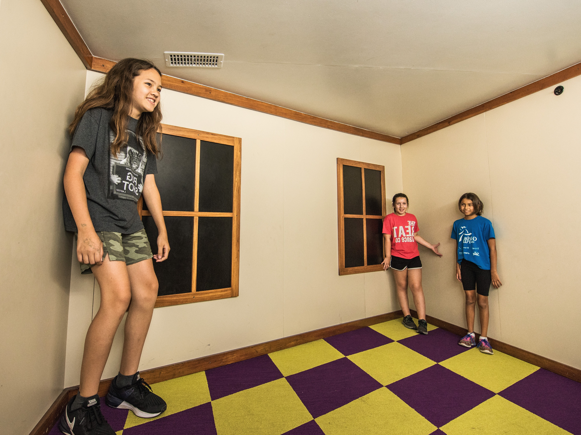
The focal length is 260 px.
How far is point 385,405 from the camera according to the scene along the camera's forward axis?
158cm

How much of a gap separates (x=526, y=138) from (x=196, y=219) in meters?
2.84

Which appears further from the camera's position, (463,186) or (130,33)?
(463,186)

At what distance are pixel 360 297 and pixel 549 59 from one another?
2.47m

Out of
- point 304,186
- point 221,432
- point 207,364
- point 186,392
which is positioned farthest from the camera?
point 304,186

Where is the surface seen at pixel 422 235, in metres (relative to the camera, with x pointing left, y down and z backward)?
(-1.55, 0.21, -3.12)

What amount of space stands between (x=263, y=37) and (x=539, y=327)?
2999mm

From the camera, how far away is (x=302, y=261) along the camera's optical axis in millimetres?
2470

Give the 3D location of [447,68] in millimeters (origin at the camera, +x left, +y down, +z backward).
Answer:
(-1164, -1122, -1994)

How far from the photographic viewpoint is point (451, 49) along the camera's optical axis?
5.86ft

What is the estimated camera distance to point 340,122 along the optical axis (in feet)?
9.48

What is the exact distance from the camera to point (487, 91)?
2.37 metres

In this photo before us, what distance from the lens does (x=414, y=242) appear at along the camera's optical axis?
2.95 meters

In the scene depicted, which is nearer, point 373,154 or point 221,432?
point 221,432

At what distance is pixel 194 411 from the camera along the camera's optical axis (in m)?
1.45

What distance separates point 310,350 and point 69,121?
7.97ft

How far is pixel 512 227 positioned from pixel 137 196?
295 centimetres

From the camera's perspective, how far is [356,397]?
1.64 metres

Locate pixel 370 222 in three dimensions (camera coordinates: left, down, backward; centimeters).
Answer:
(-92, 6, -306)

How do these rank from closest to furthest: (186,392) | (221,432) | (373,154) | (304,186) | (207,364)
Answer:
1. (221,432)
2. (186,392)
3. (207,364)
4. (304,186)
5. (373,154)

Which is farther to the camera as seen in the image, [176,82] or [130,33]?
[176,82]

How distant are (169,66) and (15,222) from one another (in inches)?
54.5

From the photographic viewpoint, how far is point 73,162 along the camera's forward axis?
116 cm
